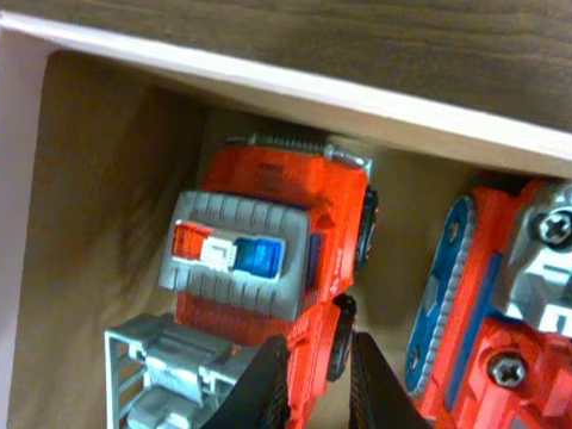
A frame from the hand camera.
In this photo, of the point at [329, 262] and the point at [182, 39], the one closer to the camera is the point at [329, 262].
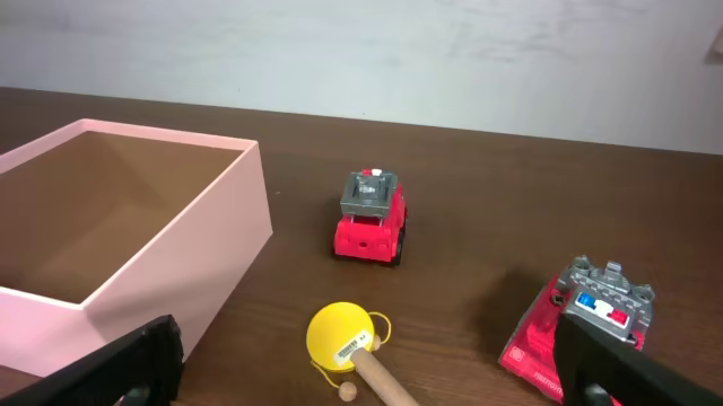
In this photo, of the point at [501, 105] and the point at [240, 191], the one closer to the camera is the point at [240, 191].
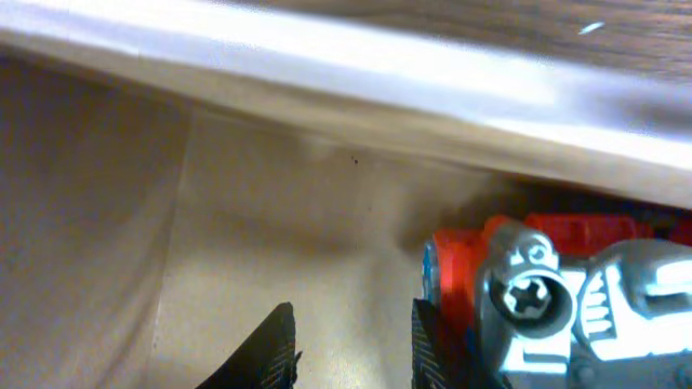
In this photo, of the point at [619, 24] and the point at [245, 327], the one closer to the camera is the point at [619, 24].
